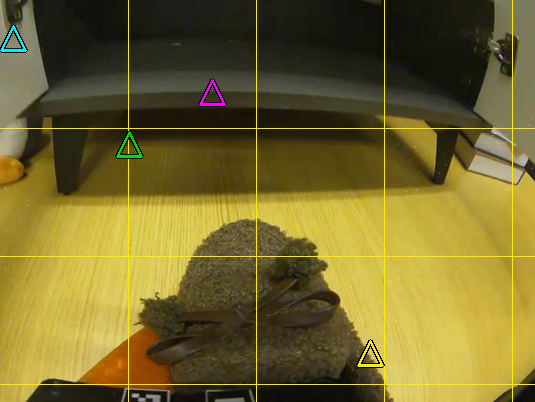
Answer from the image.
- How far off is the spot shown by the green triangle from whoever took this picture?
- Somewhere near 0.299 metres.
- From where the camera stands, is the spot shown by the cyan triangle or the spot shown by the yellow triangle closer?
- The spot shown by the cyan triangle is closer to the camera.
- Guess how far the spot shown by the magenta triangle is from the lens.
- 0.172 metres.
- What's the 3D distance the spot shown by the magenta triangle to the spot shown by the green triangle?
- I'd say 0.177 metres.
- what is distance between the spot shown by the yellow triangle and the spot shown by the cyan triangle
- Looks like 0.326 metres.
